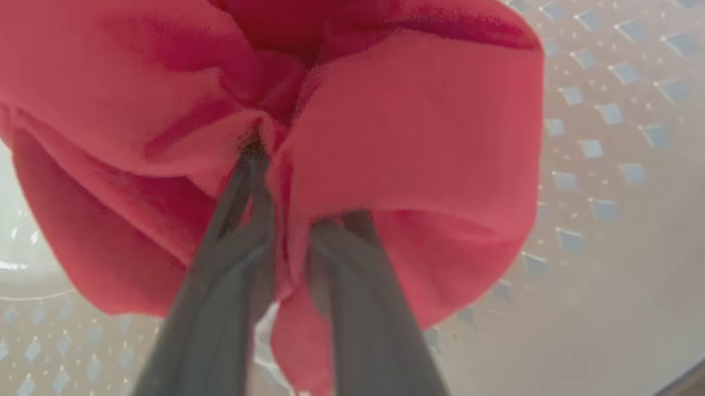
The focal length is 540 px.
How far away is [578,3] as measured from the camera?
19.5 cm

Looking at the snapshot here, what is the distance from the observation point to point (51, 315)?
0.220 m

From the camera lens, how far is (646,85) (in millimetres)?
182

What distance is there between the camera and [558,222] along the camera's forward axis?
7.64 inches

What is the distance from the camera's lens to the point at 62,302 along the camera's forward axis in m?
0.226

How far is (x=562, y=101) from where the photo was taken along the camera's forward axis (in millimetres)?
210

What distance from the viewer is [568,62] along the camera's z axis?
0.208 m
